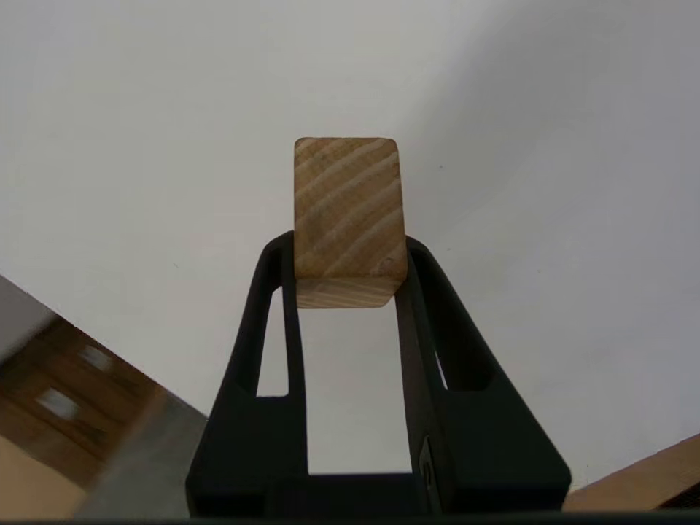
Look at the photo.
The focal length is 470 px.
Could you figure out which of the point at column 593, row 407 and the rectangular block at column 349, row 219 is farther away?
The point at column 593, row 407.
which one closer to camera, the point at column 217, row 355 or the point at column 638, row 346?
The point at column 638, row 346.
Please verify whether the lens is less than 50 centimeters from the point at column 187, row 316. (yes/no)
Yes.
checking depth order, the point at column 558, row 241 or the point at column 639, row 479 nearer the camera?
The point at column 558, row 241.
